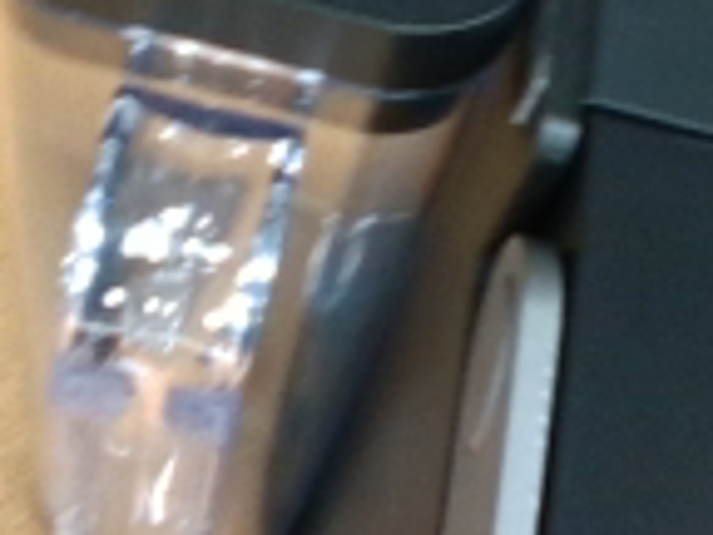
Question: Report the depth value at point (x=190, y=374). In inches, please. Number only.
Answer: 8.3

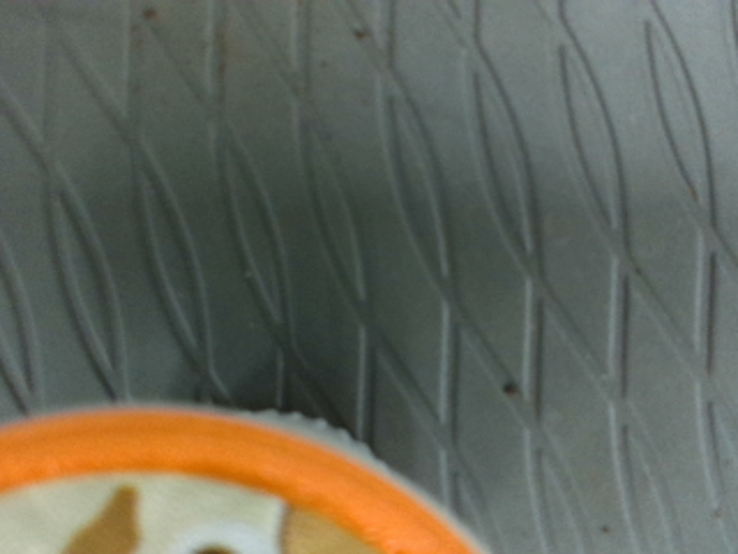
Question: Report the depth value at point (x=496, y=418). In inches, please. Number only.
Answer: 3.2

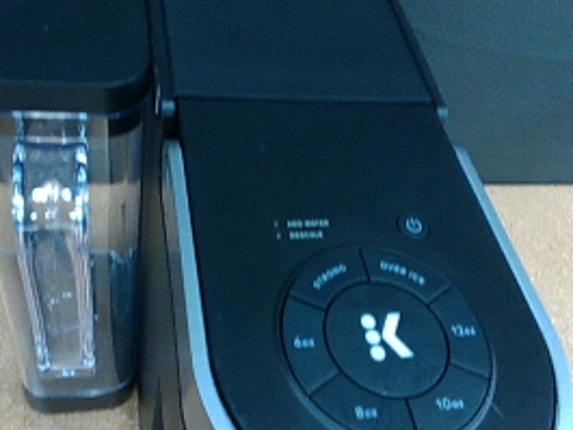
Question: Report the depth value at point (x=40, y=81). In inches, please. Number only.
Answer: 9.6

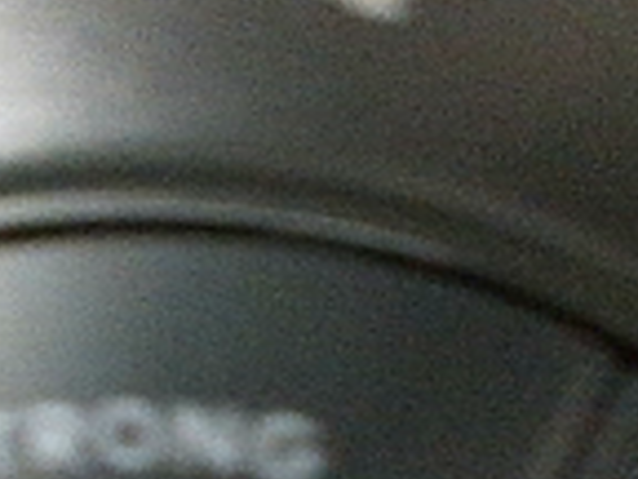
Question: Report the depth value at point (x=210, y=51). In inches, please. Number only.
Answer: 1.8

